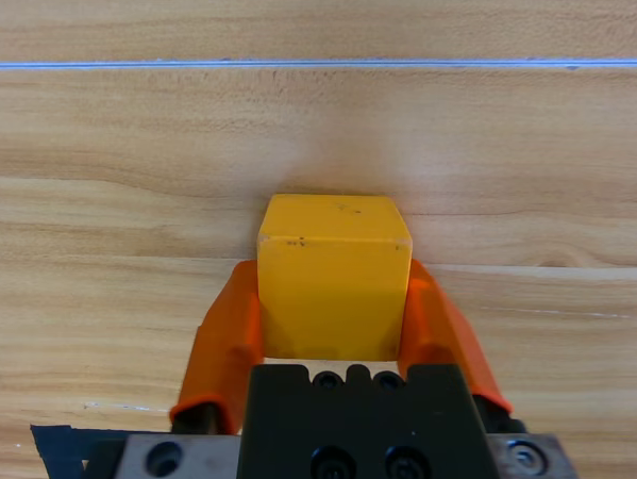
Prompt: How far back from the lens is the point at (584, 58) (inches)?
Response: Approx. 5.0in.

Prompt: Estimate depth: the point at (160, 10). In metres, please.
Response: Approx. 0.126m.

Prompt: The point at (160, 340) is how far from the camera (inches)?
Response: Approx. 6.6in.

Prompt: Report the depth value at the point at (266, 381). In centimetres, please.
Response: Approx. 7.8cm.

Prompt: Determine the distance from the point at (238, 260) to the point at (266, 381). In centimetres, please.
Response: Approx. 8.1cm.

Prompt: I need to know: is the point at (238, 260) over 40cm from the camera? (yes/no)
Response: No.

